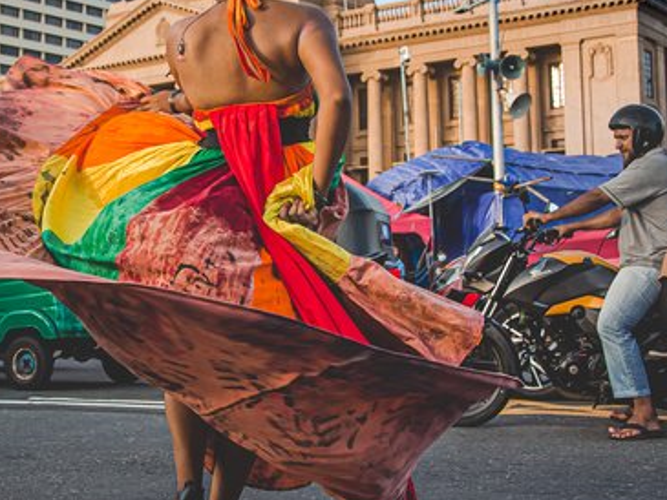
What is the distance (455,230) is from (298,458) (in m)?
25.5

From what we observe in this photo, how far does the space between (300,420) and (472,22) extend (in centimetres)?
5436

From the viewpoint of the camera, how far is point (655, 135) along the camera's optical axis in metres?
5.64

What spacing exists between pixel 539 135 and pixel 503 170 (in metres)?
32.5

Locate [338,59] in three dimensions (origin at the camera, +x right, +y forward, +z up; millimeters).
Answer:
(15, 2684, 510)

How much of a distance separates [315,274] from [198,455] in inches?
23.5

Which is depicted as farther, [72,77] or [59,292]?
[72,77]

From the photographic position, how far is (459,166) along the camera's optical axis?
25.5 metres

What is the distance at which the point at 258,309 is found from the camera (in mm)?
2372

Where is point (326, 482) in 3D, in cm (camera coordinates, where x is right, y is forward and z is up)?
(-2, 257, -59)

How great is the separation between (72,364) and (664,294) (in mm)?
10886

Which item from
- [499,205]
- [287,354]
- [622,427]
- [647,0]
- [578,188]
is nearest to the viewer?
[287,354]

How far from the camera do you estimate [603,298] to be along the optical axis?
5.97 meters

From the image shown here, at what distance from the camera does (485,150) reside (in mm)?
26593

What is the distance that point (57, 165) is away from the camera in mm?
2960

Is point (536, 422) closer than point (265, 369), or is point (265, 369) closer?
point (265, 369)

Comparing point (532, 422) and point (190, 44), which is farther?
point (532, 422)

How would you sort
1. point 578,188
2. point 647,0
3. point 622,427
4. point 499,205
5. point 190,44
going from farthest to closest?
1. point 647,0
2. point 578,188
3. point 499,205
4. point 622,427
5. point 190,44

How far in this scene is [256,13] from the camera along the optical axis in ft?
9.32

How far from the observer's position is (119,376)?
10.6 metres

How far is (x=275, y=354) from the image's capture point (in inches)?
91.1

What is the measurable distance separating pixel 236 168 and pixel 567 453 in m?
2.93

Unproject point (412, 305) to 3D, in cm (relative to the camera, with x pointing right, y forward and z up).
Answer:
(20, 261, -14)
